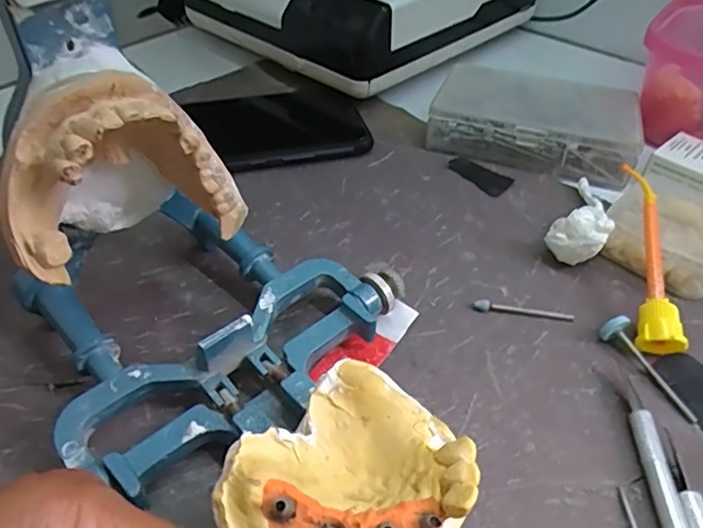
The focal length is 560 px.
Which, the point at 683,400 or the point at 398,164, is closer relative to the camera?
the point at 683,400

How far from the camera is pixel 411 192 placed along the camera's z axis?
0.307m

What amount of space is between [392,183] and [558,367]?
0.449 ft

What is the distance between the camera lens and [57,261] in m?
0.162

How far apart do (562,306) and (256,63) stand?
28.1 cm

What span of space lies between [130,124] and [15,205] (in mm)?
39

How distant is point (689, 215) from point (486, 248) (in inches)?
3.87

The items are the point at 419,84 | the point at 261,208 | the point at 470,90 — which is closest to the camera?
the point at 261,208

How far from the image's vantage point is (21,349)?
227mm

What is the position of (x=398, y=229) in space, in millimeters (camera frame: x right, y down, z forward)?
(24, -17, 284)

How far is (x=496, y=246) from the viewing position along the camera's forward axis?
10.89 inches

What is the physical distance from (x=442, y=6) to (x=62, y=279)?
0.303m

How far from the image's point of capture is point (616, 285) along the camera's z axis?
259 millimetres

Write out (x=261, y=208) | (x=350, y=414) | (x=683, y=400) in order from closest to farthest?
(x=350, y=414) → (x=683, y=400) → (x=261, y=208)

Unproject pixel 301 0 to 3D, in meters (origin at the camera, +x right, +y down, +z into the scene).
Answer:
(-0.032, -0.170, 0.363)

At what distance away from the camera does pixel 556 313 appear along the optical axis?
24.4 centimetres

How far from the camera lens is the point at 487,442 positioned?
0.201m

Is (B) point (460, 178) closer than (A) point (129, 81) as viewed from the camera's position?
No

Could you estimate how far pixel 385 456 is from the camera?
0.500 ft

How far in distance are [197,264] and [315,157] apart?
0.100m

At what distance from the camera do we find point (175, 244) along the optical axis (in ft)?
0.889

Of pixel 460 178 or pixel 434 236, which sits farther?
pixel 460 178

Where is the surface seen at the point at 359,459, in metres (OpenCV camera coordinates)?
(0.002, 0.054, 0.155)
